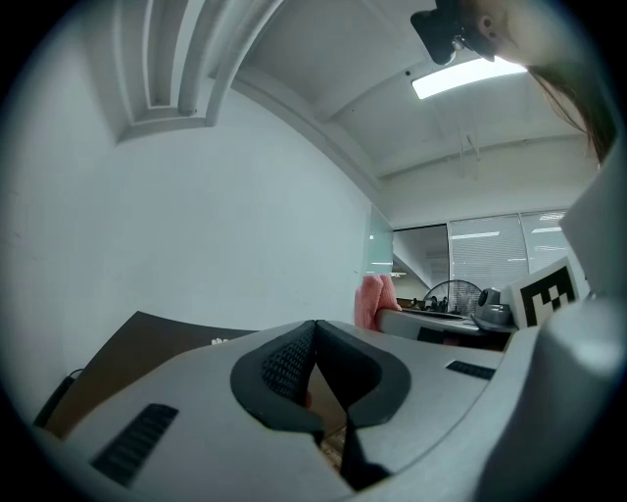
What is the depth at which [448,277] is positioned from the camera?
1.799 metres

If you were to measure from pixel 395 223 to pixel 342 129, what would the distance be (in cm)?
199.8

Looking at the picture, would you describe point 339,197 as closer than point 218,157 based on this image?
No

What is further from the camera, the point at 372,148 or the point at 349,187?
the point at 372,148

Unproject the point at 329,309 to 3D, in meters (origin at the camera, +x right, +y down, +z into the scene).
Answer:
(0.146, 0.604, 1.449)

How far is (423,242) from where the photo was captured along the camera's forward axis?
279.2cm

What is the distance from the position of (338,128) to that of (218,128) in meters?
2.054

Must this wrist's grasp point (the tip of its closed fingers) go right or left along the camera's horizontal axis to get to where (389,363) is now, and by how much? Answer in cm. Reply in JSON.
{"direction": "right", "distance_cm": 2.4}

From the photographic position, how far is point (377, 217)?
237.5 centimetres

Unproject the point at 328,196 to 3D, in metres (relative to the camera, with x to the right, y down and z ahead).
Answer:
(0.148, -0.599, 1.590)

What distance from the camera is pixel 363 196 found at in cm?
217.1

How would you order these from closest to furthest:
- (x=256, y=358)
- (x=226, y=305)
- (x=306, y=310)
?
1. (x=256, y=358)
2. (x=226, y=305)
3. (x=306, y=310)

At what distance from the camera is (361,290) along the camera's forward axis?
164 mm

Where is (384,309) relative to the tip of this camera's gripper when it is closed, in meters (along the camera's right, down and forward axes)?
(0.067, 0.010, 0.035)

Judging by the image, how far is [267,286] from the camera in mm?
1043

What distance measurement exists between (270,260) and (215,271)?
39.7 centimetres

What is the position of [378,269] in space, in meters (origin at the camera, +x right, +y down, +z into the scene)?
(0.980, 0.293, 2.185)

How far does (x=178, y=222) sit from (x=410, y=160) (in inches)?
140.63

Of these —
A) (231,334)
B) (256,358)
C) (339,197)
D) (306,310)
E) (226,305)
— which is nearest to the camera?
(256,358)

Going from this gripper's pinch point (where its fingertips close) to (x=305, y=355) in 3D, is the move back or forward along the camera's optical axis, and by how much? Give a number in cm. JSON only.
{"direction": "back", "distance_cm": 2.1}

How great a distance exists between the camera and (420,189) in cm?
244.4

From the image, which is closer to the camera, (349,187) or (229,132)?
(229,132)

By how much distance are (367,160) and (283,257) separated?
277.4cm

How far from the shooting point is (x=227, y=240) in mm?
883

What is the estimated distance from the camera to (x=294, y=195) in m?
1.274

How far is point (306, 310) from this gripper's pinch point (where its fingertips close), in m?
1.240

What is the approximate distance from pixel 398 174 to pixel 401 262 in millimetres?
1979
